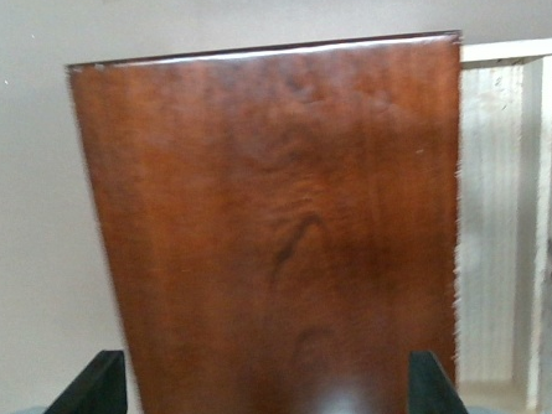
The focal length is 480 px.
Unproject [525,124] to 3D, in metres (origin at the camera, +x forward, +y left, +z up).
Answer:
(0.366, -0.196, 0.065)

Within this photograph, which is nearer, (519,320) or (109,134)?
(109,134)

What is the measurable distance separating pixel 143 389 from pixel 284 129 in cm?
24.5

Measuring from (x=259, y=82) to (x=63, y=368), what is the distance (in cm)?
54.8

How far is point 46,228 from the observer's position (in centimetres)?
60.1

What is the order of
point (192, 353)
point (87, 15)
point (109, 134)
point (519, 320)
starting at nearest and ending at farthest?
1. point (109, 134)
2. point (192, 353)
3. point (519, 320)
4. point (87, 15)

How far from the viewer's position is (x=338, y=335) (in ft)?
1.176

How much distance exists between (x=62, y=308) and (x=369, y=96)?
517 millimetres

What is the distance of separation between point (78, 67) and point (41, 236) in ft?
1.153

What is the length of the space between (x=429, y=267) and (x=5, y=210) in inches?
20.28

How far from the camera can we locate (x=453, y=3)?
457 millimetres

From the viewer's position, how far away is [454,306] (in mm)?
338

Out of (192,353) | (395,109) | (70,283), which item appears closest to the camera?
(395,109)

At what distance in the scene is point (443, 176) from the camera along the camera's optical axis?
30.8 centimetres

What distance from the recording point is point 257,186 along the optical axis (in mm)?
328

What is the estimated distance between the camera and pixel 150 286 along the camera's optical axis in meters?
0.366

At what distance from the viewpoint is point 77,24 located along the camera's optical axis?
513 mm

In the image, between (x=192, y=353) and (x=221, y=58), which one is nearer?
(x=221, y=58)

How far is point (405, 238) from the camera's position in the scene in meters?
0.326

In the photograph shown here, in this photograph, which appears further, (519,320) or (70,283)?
(70,283)

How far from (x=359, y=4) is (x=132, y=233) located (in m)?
0.312

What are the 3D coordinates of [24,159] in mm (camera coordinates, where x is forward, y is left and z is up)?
(575, 296, 57)

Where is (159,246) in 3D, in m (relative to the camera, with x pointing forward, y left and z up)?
(0.353, 0.084, -0.028)
